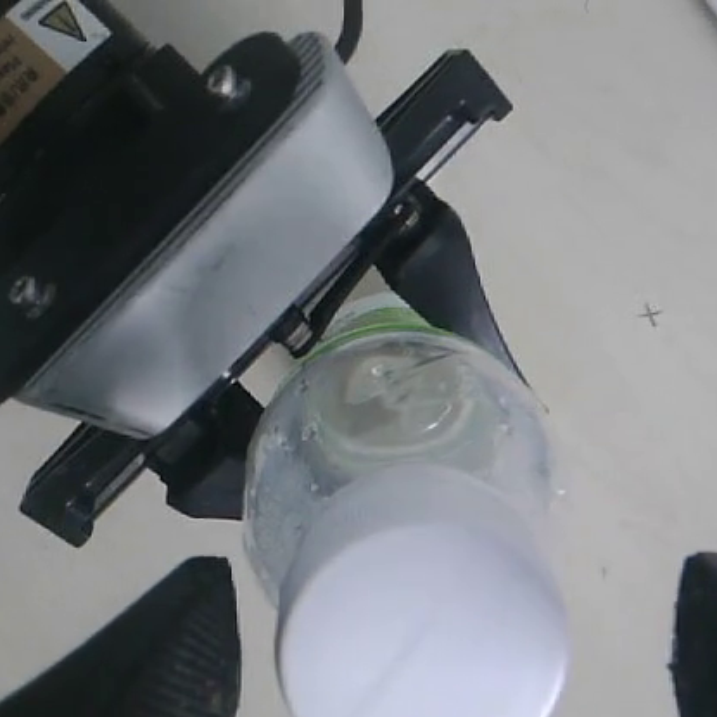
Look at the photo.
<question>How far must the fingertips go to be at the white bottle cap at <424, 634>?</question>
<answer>0.7 centimeters</answer>
